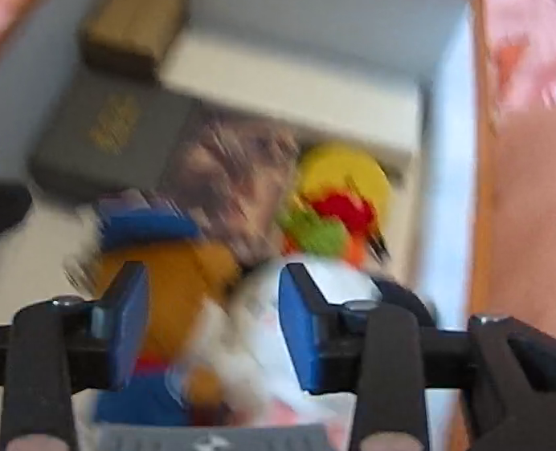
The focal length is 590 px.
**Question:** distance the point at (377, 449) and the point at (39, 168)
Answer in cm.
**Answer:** 28.7 cm.

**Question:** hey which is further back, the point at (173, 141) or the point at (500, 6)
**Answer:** The point at (500, 6).

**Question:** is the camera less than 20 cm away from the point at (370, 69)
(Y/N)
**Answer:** N.

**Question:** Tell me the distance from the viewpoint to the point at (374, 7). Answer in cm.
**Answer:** 33.2 cm.

